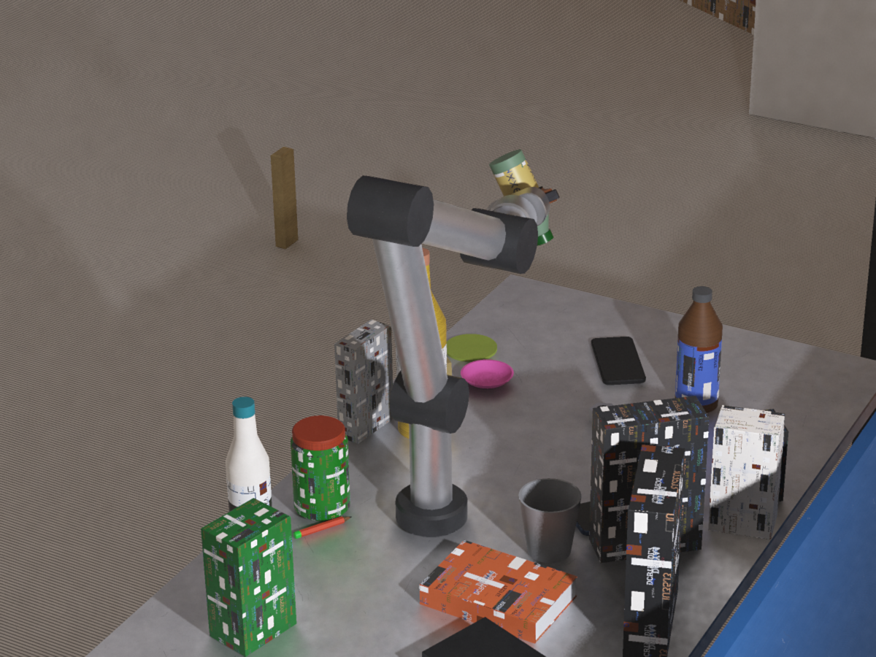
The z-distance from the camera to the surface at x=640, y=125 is 6.2 metres.
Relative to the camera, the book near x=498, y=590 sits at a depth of 2.8 metres.
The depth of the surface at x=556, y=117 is 6.3 metres.
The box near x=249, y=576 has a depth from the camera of 2.7 metres.
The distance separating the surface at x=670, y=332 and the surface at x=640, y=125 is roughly 2.9 metres.
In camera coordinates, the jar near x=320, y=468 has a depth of 2.9 metres.
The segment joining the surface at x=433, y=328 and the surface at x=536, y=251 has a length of 2.8 metres.
